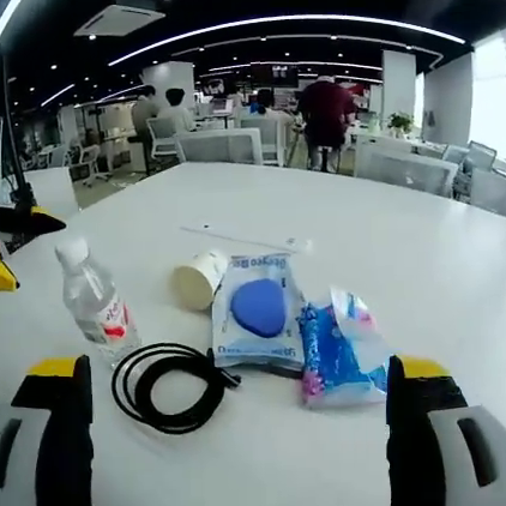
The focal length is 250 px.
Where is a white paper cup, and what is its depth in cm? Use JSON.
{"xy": [197, 278], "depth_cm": 34.8}
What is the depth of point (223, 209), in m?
0.696
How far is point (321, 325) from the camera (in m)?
0.287
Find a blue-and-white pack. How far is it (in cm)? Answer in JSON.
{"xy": [238, 344], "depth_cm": 29.3}
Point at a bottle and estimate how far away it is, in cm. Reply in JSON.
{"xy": [94, 301], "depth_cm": 21.9}
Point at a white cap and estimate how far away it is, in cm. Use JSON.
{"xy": [72, 253], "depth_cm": 20.3}
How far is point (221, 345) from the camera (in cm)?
28.5
